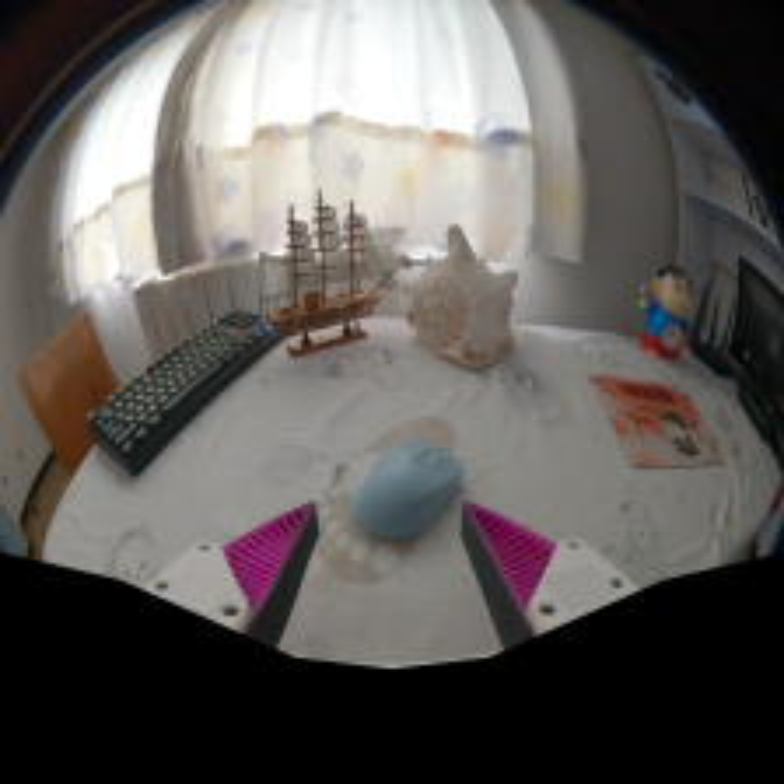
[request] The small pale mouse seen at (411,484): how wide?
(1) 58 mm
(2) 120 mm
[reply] (1) 58 mm
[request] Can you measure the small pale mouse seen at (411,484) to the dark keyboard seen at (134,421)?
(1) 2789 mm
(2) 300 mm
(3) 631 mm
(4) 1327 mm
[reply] (2) 300 mm
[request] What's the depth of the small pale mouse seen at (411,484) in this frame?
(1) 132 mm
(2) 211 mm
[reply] (2) 211 mm
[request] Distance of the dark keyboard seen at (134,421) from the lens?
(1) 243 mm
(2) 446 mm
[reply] (1) 243 mm
